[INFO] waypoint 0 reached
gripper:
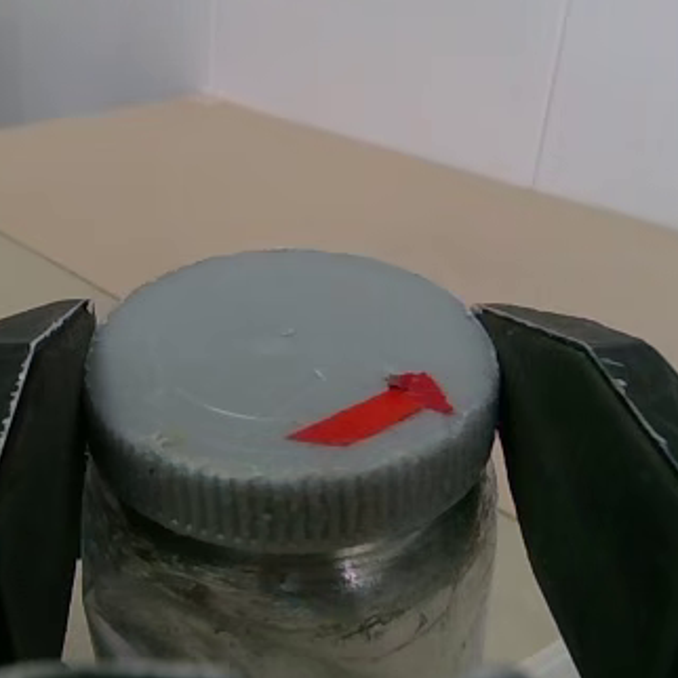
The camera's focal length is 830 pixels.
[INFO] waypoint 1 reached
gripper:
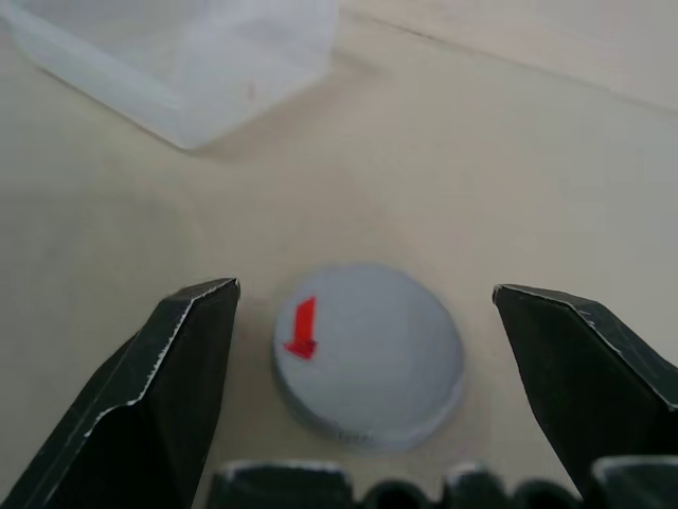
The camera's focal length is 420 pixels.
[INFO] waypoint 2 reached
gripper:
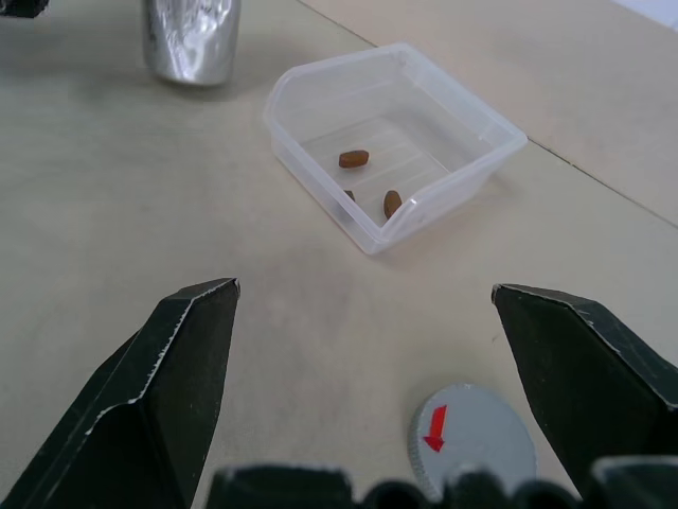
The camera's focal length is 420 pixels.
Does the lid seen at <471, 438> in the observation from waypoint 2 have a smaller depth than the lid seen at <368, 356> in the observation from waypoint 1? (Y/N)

N

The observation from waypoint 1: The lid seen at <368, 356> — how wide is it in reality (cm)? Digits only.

4.6

